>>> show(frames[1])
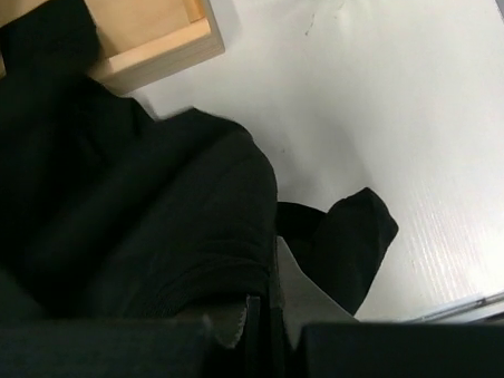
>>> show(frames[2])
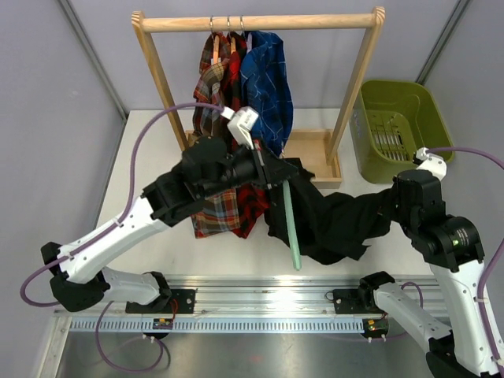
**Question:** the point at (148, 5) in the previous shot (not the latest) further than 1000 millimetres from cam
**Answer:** No

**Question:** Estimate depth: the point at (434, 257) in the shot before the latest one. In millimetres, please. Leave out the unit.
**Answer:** 397

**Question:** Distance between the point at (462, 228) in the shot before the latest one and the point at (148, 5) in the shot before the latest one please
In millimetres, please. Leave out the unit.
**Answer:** 388

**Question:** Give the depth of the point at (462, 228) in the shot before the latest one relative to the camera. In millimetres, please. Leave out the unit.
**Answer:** 394

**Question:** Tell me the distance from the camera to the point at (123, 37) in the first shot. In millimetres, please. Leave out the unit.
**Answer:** 467

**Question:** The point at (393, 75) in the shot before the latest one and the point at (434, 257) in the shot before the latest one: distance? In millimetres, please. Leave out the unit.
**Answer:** 177

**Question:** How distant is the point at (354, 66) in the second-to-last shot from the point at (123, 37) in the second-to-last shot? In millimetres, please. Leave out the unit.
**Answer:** 244

